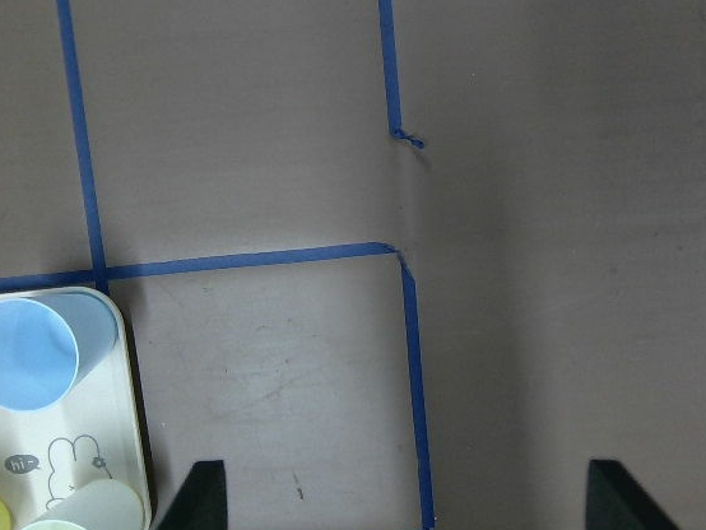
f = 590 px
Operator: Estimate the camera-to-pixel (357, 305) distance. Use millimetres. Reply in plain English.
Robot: Somewhere near 466 millimeters.
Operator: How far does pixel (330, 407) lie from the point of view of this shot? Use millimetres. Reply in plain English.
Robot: About 476 millimeters from the camera.
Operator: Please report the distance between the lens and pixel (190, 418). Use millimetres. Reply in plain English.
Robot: It's about 482 millimeters away.
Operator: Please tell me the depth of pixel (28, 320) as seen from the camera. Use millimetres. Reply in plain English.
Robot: 453 millimeters from the camera.
